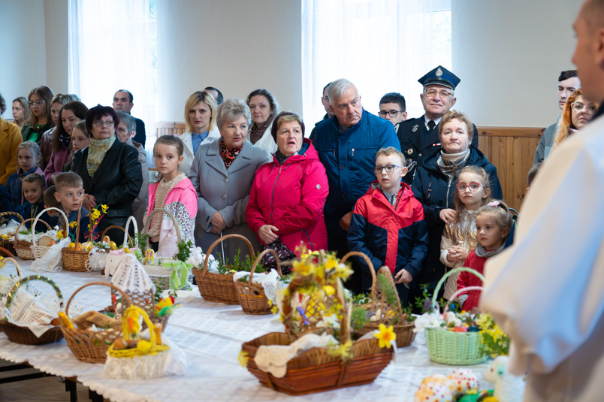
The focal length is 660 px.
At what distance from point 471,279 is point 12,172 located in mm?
4781

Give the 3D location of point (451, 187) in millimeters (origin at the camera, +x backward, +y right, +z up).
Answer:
(-3504, 789, 71)

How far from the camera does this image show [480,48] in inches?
210

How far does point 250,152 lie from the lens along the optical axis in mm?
4044

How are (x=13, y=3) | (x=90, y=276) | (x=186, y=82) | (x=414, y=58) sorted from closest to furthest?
(x=90, y=276)
(x=414, y=58)
(x=186, y=82)
(x=13, y=3)

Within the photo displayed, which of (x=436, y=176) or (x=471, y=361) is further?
(x=436, y=176)

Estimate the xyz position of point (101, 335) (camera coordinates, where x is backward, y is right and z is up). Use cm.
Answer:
(-207, -62, -42)

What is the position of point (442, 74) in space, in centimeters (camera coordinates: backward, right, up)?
(-387, 82, 74)

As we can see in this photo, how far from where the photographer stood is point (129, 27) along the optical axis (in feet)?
28.5

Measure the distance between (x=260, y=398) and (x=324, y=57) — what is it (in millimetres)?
5065

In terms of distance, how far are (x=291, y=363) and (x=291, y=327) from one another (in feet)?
0.56

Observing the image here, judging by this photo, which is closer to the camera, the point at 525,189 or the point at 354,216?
the point at 354,216

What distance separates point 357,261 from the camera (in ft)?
12.0

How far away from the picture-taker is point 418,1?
223 inches

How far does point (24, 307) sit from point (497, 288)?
1.88 meters

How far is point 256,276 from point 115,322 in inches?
27.7

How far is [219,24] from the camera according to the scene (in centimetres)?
759

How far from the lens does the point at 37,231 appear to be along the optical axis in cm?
446

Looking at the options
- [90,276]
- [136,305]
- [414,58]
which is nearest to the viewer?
[136,305]

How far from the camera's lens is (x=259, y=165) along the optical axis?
13.2 feet

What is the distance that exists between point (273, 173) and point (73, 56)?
6818 millimetres

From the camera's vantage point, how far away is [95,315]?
7.14 ft

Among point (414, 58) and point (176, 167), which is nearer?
point (176, 167)
